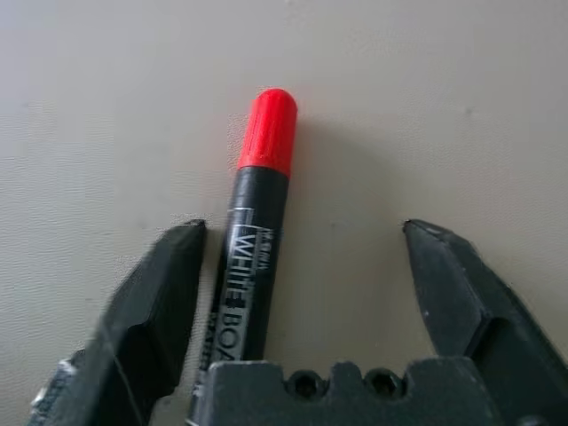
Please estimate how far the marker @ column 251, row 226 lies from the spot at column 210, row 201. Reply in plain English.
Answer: The distance separating the marker @ column 251, row 226 and the spot at column 210, row 201 is roughly 23 mm.
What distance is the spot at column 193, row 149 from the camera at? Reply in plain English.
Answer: The camera sees the spot at column 193, row 149 at a depth of 129 mm.
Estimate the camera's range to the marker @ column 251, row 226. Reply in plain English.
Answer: The estimated depth of the marker @ column 251, row 226 from the camera is 112 mm.
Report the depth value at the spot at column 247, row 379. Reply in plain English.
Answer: From the lens, the spot at column 247, row 379 is about 63 mm away.
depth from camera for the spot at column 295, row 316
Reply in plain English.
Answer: From the lens, the spot at column 295, row 316 is about 120 mm away.
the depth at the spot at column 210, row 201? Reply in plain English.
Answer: The spot at column 210, row 201 has a depth from the camera of 126 mm.
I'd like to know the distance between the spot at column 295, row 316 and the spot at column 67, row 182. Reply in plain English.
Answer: The distance separating the spot at column 295, row 316 and the spot at column 67, row 182 is roughly 93 mm.
